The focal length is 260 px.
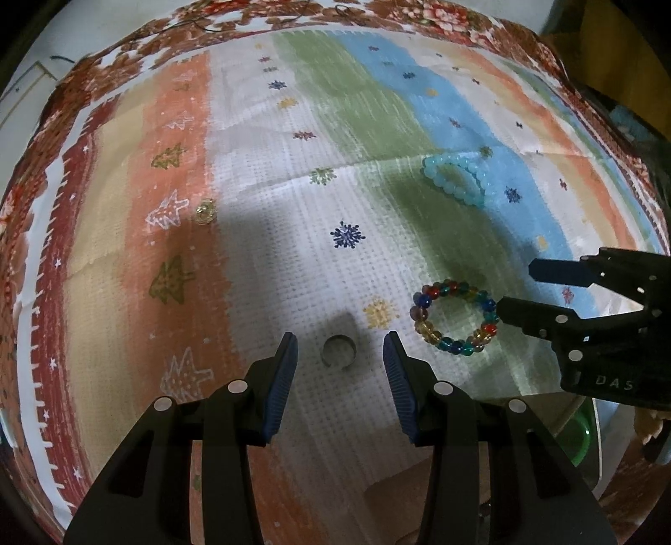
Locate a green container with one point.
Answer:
[581, 436]

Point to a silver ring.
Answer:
[337,351]

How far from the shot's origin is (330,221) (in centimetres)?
18.6

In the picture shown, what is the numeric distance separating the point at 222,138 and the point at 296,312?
0.614 feet

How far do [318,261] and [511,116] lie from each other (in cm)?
40.4

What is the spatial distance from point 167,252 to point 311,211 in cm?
11.6

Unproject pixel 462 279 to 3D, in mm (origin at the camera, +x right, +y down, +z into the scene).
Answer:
(94, 2, 182)

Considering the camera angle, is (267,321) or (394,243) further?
(394,243)

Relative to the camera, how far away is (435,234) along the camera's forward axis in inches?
7.58

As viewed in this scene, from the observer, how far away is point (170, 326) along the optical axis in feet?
0.48

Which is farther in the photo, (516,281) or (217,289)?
(516,281)

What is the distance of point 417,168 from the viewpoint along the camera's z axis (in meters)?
0.21

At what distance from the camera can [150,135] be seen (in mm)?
206

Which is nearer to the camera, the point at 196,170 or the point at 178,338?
the point at 178,338

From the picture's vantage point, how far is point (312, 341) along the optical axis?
154 millimetres

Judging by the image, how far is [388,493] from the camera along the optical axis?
0.397ft

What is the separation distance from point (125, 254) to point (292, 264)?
14.8cm

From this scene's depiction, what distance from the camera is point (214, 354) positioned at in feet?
0.47

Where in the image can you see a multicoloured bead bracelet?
[455, 317]

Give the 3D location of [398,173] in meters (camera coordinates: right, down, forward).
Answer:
(0.051, -0.091, 0.210)
